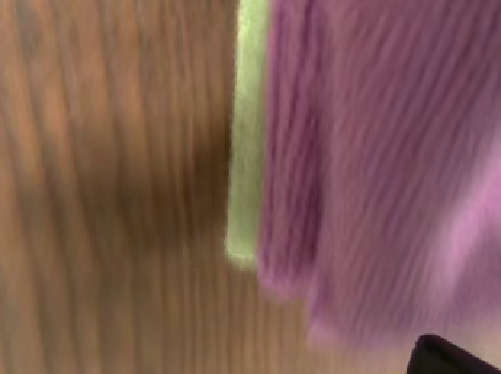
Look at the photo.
jaws-to-green strip seen at 251,103 translation (millimeters; use signs: + is left and up and forward):
[-21, 33, 71]
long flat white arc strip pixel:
can't see any long flat white arc strip
